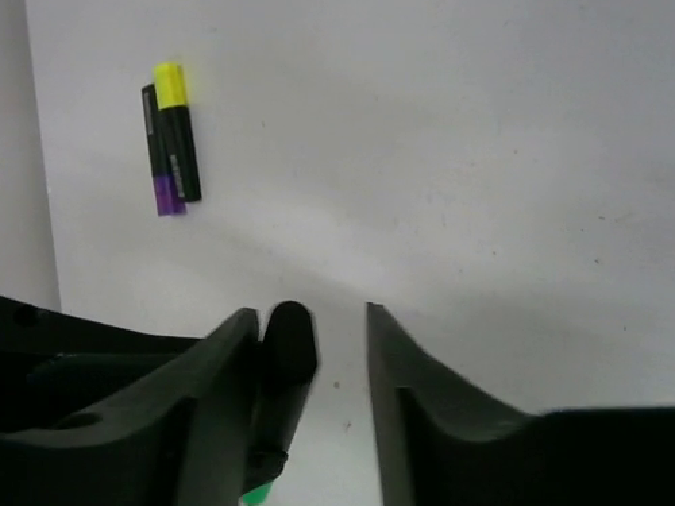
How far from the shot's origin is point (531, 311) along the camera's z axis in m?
0.24

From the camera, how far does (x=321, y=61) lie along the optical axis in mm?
295

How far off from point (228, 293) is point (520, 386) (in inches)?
9.29

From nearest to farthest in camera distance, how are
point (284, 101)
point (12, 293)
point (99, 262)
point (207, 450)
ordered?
point (207, 450) → point (284, 101) → point (99, 262) → point (12, 293)

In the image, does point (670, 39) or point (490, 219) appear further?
point (490, 219)

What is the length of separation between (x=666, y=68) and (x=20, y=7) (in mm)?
723

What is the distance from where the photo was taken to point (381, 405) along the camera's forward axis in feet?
0.36

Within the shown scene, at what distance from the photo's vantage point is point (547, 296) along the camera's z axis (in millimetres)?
230

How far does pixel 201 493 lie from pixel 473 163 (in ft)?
0.64

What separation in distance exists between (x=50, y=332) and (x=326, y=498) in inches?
10.60

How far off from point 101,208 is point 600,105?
49.7 cm

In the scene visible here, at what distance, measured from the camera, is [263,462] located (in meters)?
0.15

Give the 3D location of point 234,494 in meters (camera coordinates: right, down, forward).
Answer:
(-0.021, 0.050, 0.110)

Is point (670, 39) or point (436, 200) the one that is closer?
point (670, 39)

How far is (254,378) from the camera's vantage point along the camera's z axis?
13.4cm

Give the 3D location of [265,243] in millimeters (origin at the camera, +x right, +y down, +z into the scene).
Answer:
(-49, -7, 366)

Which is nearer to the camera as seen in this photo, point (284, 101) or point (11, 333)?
point (11, 333)

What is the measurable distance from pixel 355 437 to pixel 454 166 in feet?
0.61

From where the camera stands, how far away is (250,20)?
331 mm

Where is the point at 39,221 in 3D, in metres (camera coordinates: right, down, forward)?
(-0.403, -0.042, 0.713)

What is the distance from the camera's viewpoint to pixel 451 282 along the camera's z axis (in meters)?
0.26

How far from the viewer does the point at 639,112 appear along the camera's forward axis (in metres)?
0.19

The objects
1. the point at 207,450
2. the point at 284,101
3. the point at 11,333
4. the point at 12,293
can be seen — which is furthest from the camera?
the point at 12,293
